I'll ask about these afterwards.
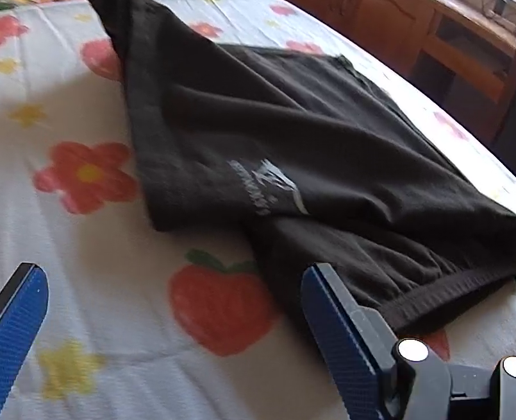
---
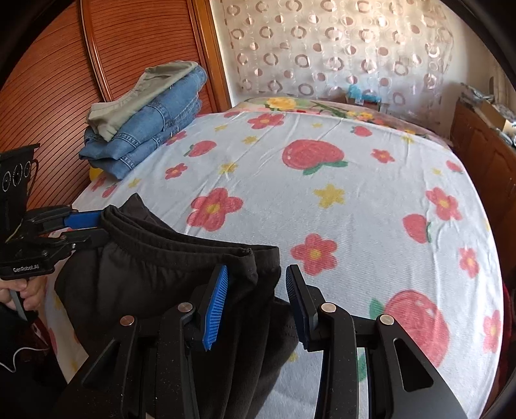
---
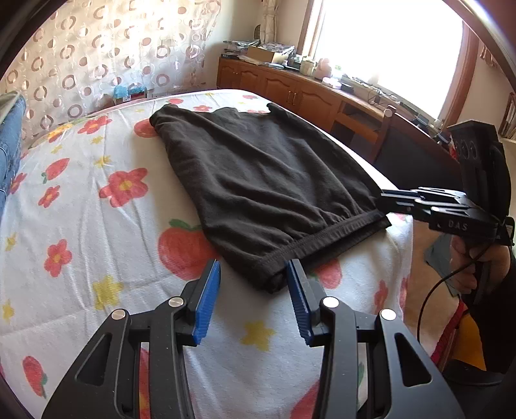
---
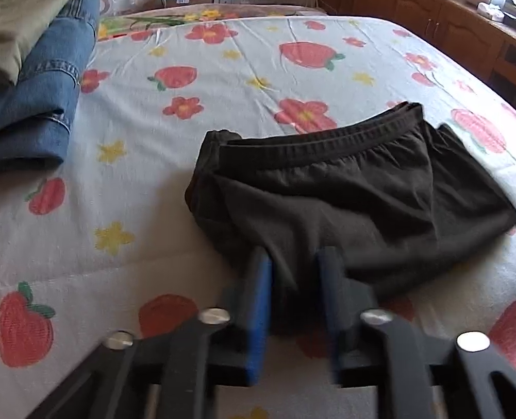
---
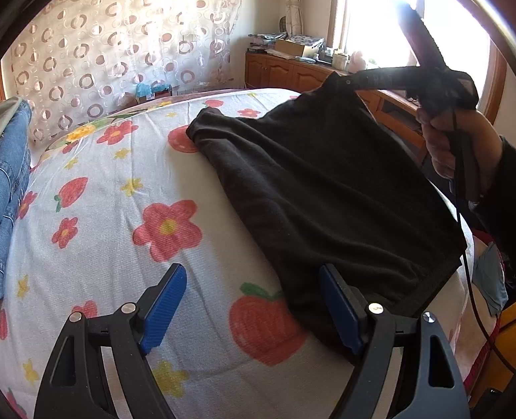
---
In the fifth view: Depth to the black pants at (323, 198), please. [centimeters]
16.0
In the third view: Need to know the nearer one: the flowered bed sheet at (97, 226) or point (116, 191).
flowered bed sheet at (97, 226)
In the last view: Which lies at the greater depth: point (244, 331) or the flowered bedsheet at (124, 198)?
flowered bedsheet at (124, 198)
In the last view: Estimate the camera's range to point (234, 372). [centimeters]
8.3
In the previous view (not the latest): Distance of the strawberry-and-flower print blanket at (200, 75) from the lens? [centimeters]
29.8
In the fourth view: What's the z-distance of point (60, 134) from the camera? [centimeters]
20.3
